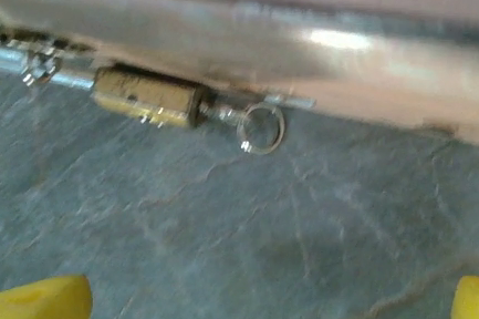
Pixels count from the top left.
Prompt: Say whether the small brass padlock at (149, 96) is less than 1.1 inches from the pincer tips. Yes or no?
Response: No.

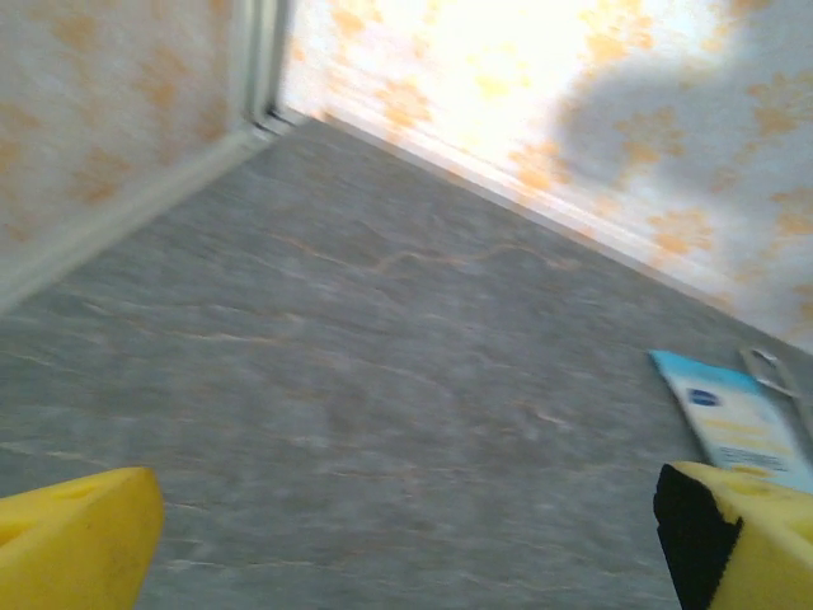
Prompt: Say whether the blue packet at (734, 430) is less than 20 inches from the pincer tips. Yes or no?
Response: Yes.

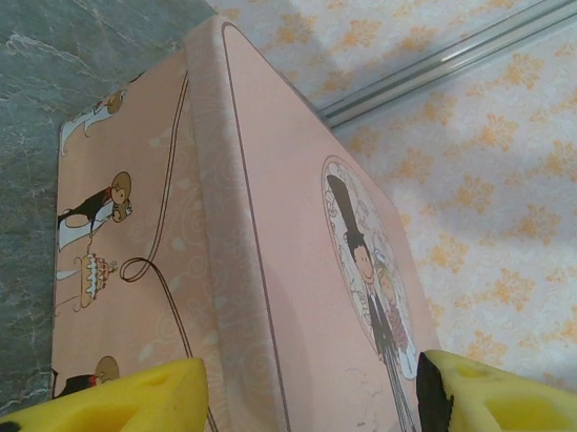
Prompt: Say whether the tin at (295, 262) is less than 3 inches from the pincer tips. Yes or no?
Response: Yes.

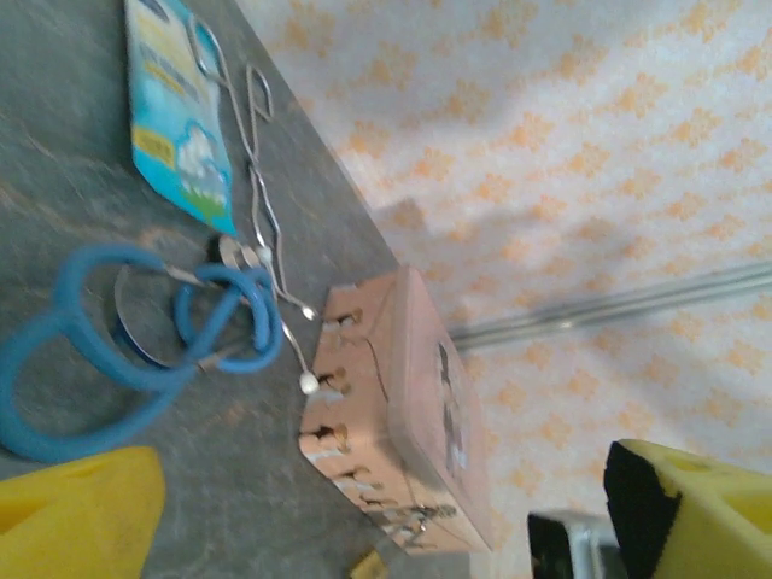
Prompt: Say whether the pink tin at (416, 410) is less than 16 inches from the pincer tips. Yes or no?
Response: Yes.

